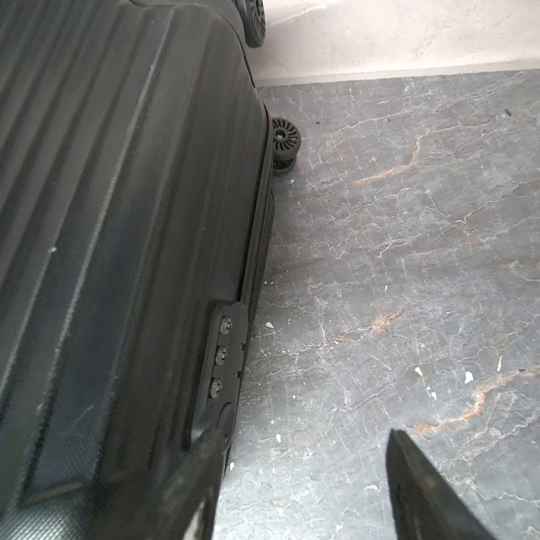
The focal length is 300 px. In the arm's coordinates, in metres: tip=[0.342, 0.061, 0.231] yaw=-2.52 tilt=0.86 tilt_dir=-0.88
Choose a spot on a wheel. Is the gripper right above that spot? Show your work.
Wheel: pixel (285, 133)
Going straight down, the gripper lands at: (330, 417)
Error right in the image ≈ -0.052 m
Error up in the image ≈ 0.319 m
Image right, in the arm's axes = (cos(yaw), sin(yaw)) = (cos(-2.52), sin(-2.52)) = (-0.813, -0.582)
Image up, in the arm's axes = (-sin(yaw), cos(yaw)) = (0.582, -0.813)
Move = error right * image right + error up * image up = -0.052 * (-0.813, -0.582) + 0.319 * (0.582, -0.813) = (0.228, -0.229) m
Target = tip + move = (0.342, 0.061) + (0.228, -0.229) = (0.570, -0.168) m
Length of the move = sqrt(0.228^2 + (-0.229)^2) = 0.323 m
Lined up (within 0.02 m)? 0.323 >= 0.02, so no
